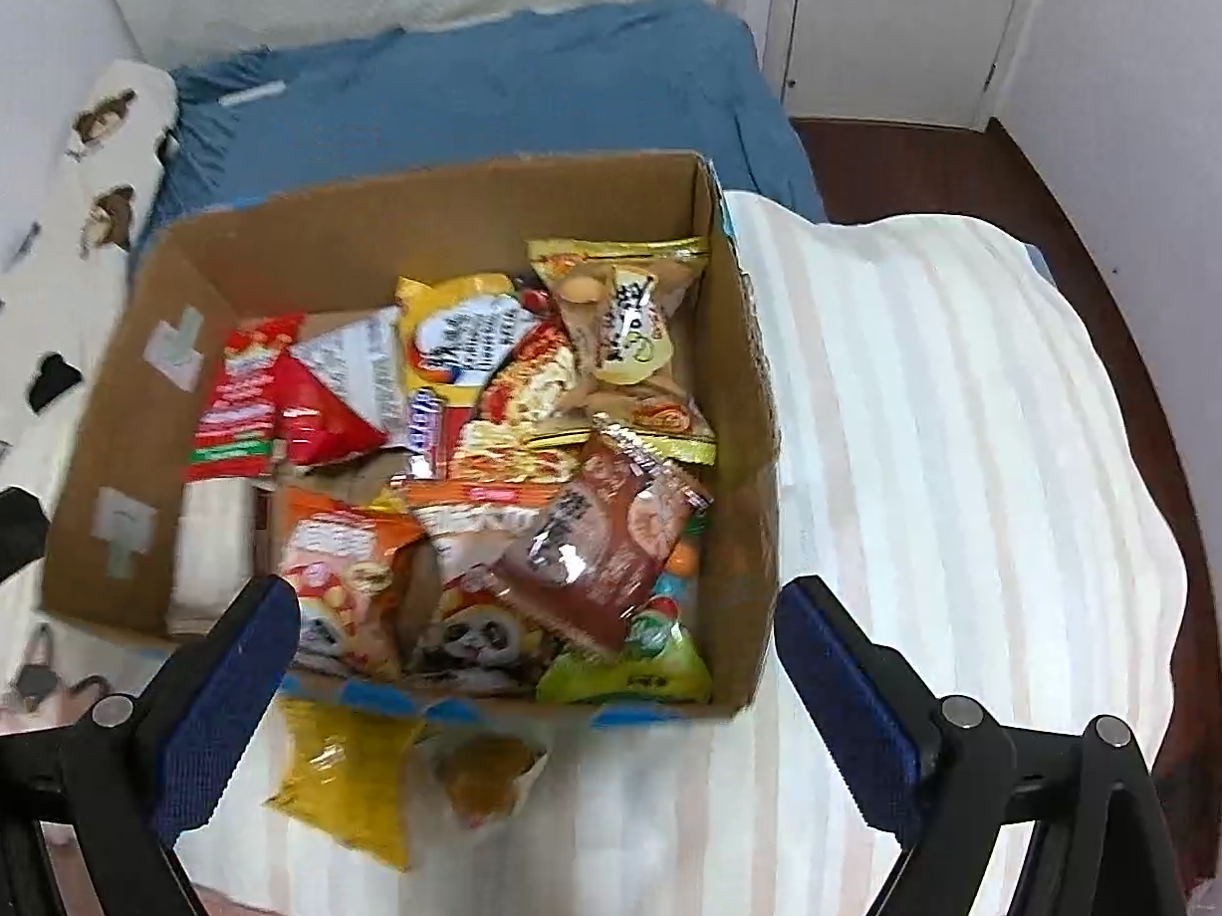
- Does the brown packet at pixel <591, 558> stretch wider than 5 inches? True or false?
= False
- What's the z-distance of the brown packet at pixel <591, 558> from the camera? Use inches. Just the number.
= 9.9
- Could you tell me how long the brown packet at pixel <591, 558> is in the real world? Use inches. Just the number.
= 3.5
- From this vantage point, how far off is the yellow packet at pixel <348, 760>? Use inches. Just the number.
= 10.5
